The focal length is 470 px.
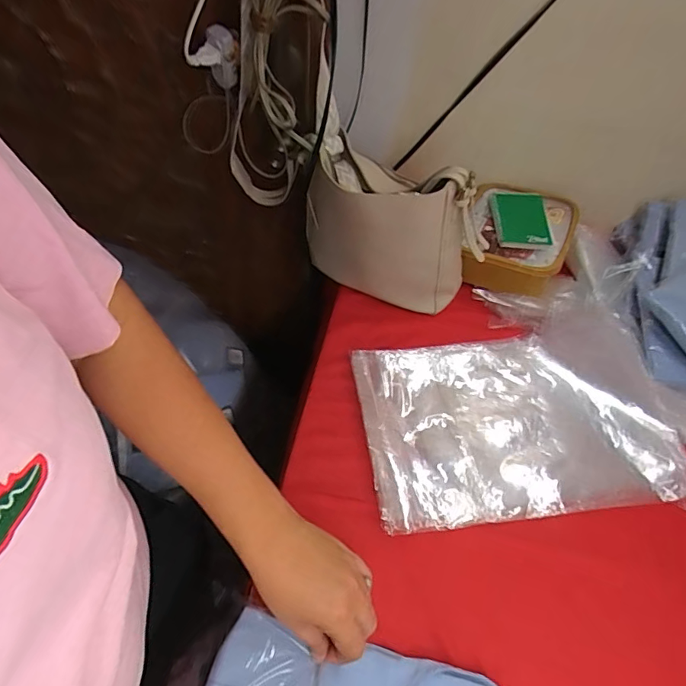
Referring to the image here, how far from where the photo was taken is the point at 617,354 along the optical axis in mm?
637

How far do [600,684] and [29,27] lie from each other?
1056 mm

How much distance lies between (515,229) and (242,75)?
19.88 inches

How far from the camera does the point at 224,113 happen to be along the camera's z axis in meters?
0.66

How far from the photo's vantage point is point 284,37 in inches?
24.48

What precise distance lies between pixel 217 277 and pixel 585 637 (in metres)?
0.86

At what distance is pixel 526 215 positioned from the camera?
0.80m

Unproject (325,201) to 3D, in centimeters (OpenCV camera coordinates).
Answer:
(-2.3, -18.8, 62.5)

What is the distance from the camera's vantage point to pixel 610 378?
647 mm

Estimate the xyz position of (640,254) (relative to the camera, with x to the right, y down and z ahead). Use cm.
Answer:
(45.9, -13.7, 72.3)

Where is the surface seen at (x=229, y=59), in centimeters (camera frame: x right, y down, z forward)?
(-13.9, -34.8, 57.7)

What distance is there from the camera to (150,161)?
79.4cm

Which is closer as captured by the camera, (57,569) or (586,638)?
(57,569)

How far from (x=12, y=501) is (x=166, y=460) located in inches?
7.82

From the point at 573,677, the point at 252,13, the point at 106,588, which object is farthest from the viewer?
the point at 252,13

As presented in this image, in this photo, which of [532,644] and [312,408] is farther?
[312,408]

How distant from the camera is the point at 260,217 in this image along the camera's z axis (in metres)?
0.84

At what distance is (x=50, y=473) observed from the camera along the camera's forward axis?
0.22m

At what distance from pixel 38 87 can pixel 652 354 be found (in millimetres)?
988

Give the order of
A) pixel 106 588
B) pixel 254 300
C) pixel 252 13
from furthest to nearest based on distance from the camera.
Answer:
1. pixel 254 300
2. pixel 252 13
3. pixel 106 588

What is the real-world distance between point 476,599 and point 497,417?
223mm

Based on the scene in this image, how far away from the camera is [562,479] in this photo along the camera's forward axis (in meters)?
0.57

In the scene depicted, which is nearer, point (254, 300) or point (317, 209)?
point (317, 209)
